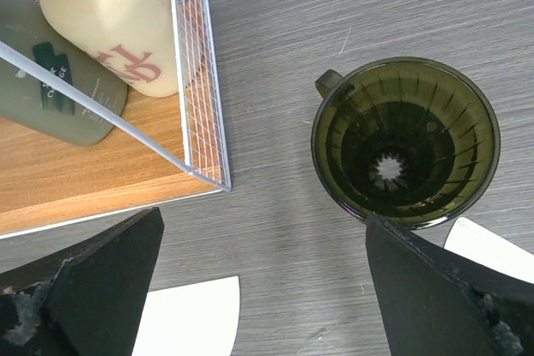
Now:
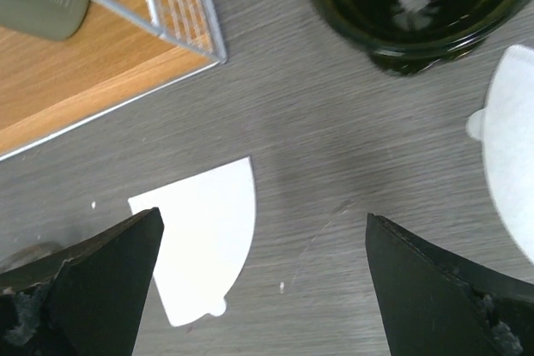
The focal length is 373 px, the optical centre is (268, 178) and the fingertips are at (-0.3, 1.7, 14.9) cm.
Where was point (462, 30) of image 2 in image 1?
[426, 213]
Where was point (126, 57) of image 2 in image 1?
[141, 171]
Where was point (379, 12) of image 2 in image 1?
[362, 176]
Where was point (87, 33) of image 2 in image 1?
[110, 144]
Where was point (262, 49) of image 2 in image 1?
[262, 185]
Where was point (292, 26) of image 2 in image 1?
[290, 171]
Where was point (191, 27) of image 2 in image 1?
[204, 158]
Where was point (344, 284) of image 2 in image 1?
out of view
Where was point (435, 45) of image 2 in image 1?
[407, 222]
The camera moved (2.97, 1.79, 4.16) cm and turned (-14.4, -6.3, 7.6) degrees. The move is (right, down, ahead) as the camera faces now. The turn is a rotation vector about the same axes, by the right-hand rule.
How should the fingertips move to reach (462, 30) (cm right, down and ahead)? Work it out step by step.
Match in image 1: (426, 213)
Lens distortion: small
With the camera's turn undone = (426, 213) rotated by (14.4, 6.3, -7.6) degrees = (477, 92)
Disparity in y = 92 - 30 = 62 px
Pixels from centre = 92 - 178 = -86 px
Depth = (focal length * move down - pixels from centre * move ahead) / disparity = (373 * 1.79 - (-86) * 4.16) / 62 = (667.67 - (-357.76)) / 62 = 1025.43 / 62 = 16.5 cm
Right of the camera = (x - centre x) * depth / focal length = (462 - 268) * 16.5 / 373 = 8.6 cm
Down from the camera = (y - centre y) * depth / focal length = (30 - 178) * 16.5 / 373 = -6.5 cm
Offset = (right, down, depth) - fingertips = (8.6, -6.5, 16.5) - (-0.3, 1.7, 14.9) = (8.9, -8.2, 1.6) cm
Would the fingertips close on that exact spot? no
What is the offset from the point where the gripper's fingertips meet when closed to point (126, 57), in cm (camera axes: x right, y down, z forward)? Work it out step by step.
Match in image 1: (141, 171)
Lens distortion: small
With the camera's turn undone = (141, 171) rotated by (14.4, 6.3, -7.6) degrees = (176, 91)
Disparity in x = 176 - 126 = 50 px
Pixels from centre = 176 - 268 = -92 px
Depth = (focal length * move right - pixels from centre * move ahead) / disparity = (373 * 2.97 - (-92) * 4.16) / 50 = (1107.81 - (-382.72)) / 50 = 1490.53 / 50 = 29.8 cm
Right of the camera = (x - centre x) * depth / focal length = (126 - 268) * 29.8 / 373 = -11.3 cm
Down from the camera = (y - centre y) * depth / focal length = (57 - 178) * 29.8 / 373 = -9.7 cm
Offset = (right, down, depth) - fingertips = (-11.3, -9.7, 29.8) - (-0.3, 1.7, 14.9) = (-11.0, -11.4, 14.9) cm
Would the fingertips close on that exact spot? no
